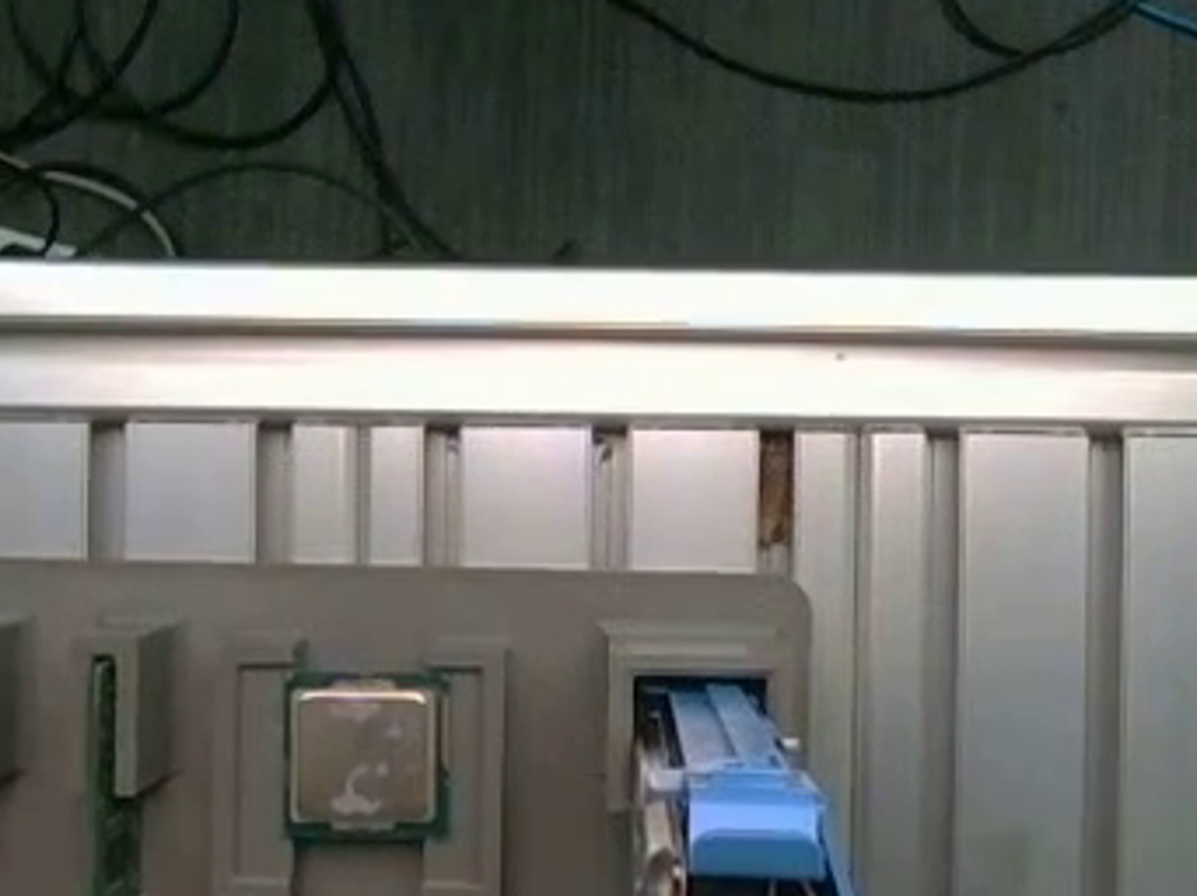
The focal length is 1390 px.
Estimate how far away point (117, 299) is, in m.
0.33
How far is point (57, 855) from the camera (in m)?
0.32
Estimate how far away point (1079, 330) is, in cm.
33.1
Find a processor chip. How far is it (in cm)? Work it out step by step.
Location: (362, 733)
Edge pixels: (365, 680), (365, 838)
Span in pixels = 838 - 680 = 158 px
Real span ≈ 3.5 cm
Depth = focal length · real span / span in pixels = 1390 · 3.5 / 158 = 30.8 cm
